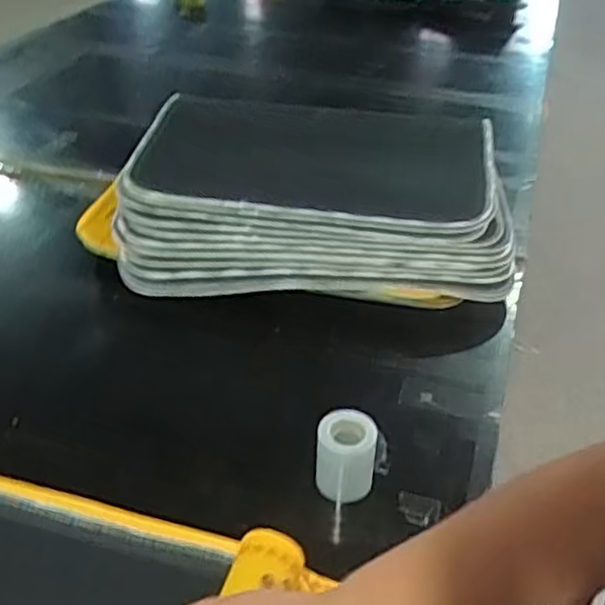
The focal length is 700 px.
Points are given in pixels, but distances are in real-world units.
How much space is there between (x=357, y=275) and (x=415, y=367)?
13.5cm

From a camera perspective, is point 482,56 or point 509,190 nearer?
point 509,190

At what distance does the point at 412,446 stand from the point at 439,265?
0.830ft

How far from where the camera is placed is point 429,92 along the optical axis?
160.5 cm

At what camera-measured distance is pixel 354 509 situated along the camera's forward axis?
62.4cm

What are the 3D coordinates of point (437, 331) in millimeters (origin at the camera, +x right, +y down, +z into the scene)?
(165, 36, 846)

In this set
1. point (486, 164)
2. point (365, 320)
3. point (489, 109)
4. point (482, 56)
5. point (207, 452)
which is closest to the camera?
point (207, 452)

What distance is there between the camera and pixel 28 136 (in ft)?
4.959

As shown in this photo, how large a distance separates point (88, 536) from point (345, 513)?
8.76 inches

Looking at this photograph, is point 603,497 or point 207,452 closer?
point 603,497

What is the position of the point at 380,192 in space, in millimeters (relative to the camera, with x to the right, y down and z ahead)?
(116, -163, 1036)

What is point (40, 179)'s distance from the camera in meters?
1.185

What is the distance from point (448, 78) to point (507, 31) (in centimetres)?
40.9

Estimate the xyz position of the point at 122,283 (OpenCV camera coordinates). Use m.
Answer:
(-0.223, -0.024, 0.868)

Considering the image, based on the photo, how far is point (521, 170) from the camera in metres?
1.225

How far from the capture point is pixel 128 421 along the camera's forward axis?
2.496ft

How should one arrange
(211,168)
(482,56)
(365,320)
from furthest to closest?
(482,56) → (211,168) → (365,320)

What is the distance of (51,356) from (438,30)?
1746 mm

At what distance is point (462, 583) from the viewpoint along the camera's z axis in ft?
1.260

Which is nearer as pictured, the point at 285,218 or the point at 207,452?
the point at 207,452

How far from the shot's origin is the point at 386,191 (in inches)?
40.51

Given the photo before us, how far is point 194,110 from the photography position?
3.722ft

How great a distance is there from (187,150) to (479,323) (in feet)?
1.871
